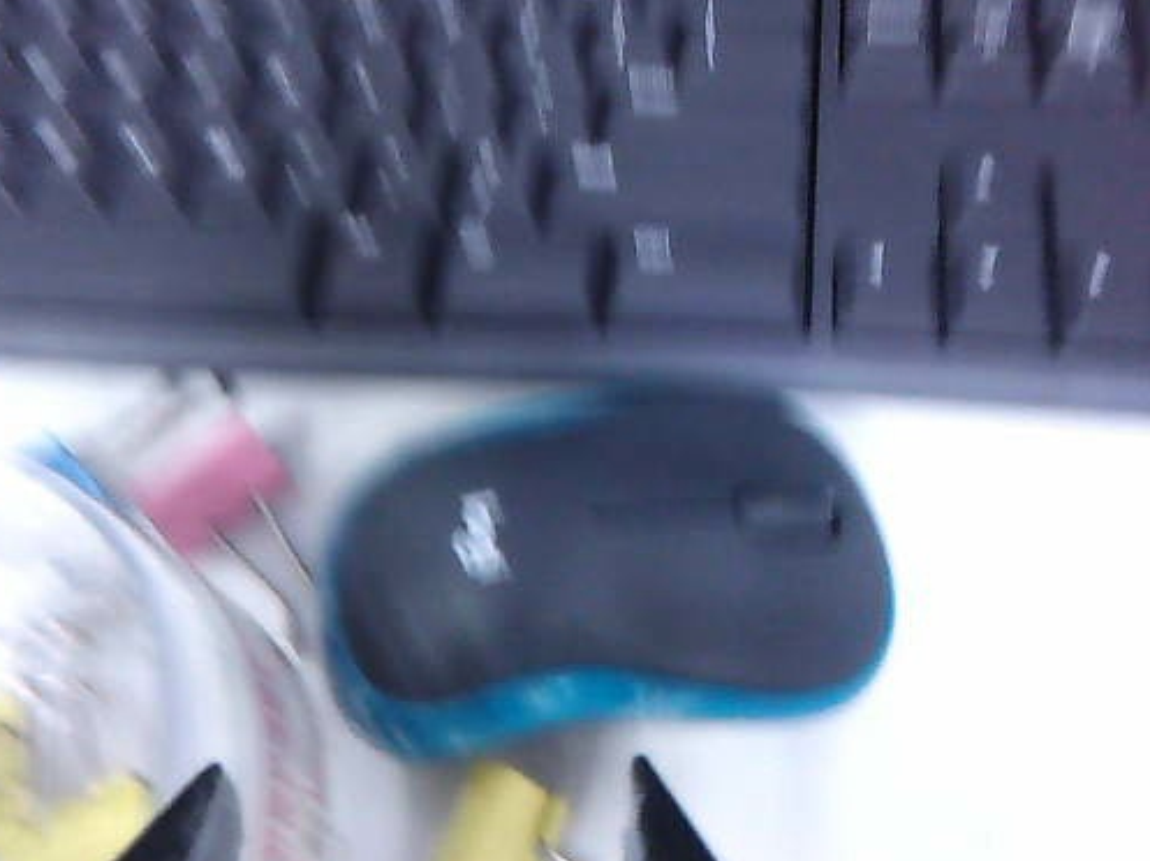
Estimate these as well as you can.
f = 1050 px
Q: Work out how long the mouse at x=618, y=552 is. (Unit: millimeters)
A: About 92 mm
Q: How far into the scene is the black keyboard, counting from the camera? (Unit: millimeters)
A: About 223 mm
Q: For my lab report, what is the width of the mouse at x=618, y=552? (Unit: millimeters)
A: About 54 mm
